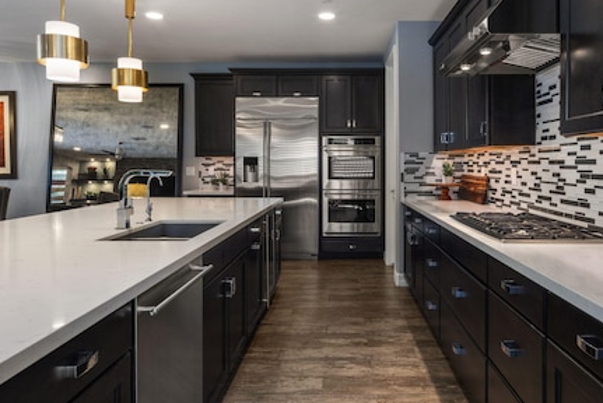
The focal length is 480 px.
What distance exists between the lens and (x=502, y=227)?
2.14 meters

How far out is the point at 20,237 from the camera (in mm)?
2045

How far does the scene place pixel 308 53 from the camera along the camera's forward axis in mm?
6022

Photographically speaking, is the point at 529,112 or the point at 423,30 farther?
the point at 423,30

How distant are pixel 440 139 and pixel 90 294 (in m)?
3.75

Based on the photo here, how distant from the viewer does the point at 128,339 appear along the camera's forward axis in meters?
1.27

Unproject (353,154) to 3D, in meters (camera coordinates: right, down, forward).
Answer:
(0.66, -0.59, 5.95)

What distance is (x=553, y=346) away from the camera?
129 centimetres

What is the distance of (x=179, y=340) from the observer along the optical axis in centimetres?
166

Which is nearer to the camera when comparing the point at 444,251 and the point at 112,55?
the point at 444,251

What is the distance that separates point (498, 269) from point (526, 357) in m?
0.36

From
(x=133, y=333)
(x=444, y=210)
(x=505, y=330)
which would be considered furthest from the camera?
(x=444, y=210)

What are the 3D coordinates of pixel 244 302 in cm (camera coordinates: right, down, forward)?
(-33, 59, 284)

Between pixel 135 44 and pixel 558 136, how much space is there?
492 cm

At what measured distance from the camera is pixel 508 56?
2428 mm

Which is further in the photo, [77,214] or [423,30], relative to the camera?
[423,30]

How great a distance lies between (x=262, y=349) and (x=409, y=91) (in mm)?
2841

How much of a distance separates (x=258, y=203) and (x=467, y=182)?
6.11 feet

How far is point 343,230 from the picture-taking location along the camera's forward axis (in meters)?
6.03

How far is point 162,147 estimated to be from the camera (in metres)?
6.71

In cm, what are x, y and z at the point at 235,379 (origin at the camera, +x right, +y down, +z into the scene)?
(-35, 97, 266)

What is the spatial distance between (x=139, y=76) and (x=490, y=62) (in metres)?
2.49

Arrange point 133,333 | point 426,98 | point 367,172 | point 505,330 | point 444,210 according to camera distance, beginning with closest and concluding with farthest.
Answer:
point 133,333 < point 505,330 < point 444,210 < point 426,98 < point 367,172
